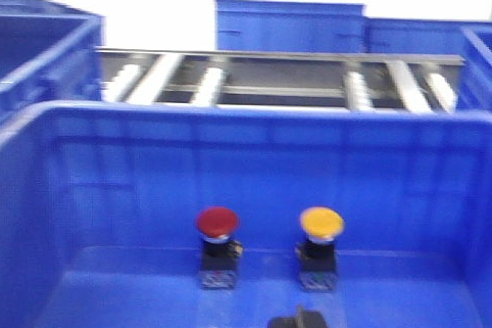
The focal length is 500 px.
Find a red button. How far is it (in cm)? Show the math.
Position in the image: (215, 221)
Edges: (196, 222), (238, 222)
Apparent size = 238 - 196 = 42 px
Real size ≈ 3.5 cm
Depth = focal length × real size / apparent size = 500 × 3.5 / 42 = 41.7 cm
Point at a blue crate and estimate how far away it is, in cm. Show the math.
Position in the image: (250, 26)
Edges: (217, 24), (364, 28)
Apparent size = √((364 - 217)² + (28 - 24)²) = 147 px
Real size ≈ 30.0 cm
Depth = focal length × real size / apparent size = 500 × 30.0 / 147 = 102.0 cm
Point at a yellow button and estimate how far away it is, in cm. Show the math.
Position in the image: (323, 223)
Edges: (300, 216), (342, 228)
Apparent size = √((342 - 300)² + (228 - 216)²) = 44 px
Real size ≈ 3.8 cm
Depth = focal length × real size / apparent size = 500 × 3.8 / 44 = 43.2 cm
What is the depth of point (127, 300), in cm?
44.0
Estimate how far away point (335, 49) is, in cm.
104.2
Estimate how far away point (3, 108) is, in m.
0.459
